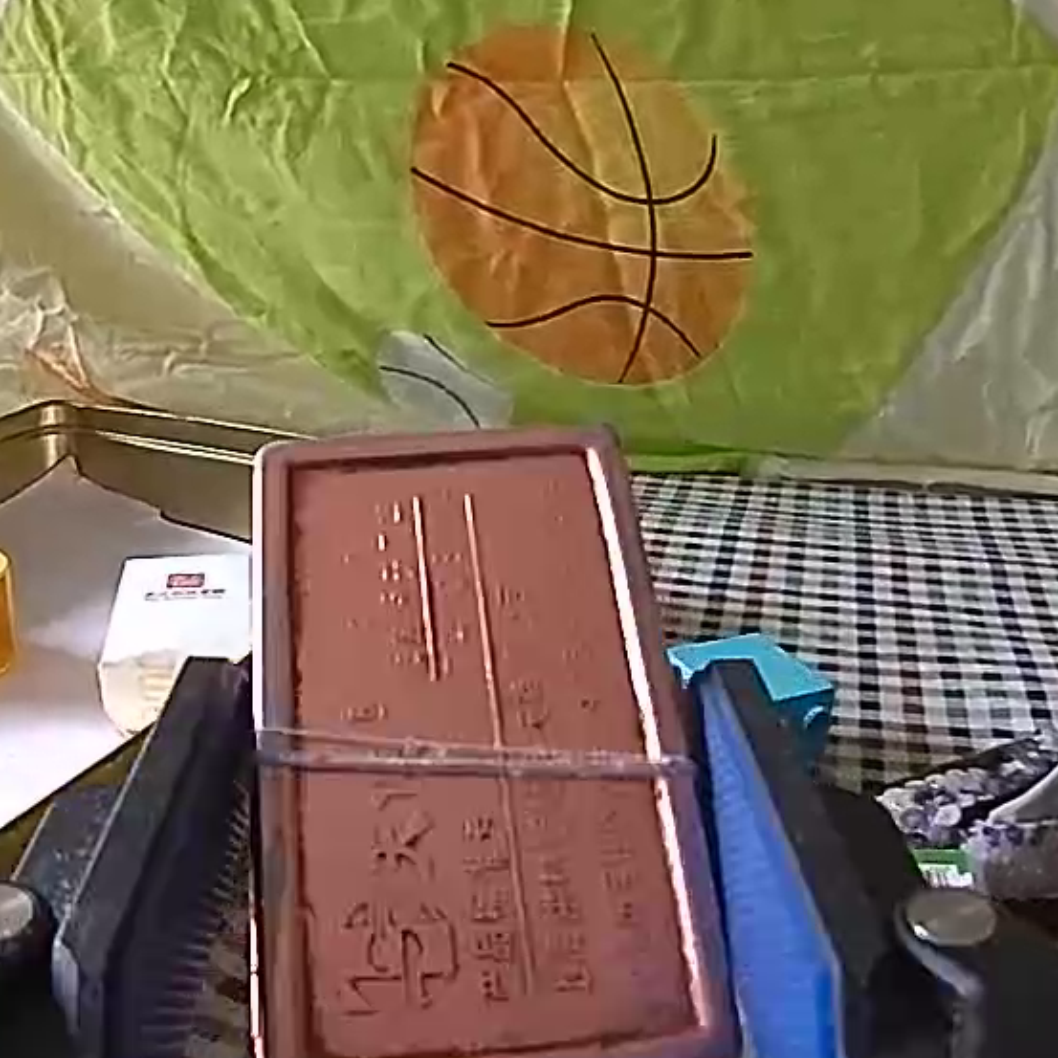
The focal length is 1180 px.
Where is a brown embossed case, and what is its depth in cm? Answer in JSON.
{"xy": [506, 936], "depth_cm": 9.6}
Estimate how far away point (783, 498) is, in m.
0.531
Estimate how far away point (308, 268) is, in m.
0.554
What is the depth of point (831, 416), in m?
0.520
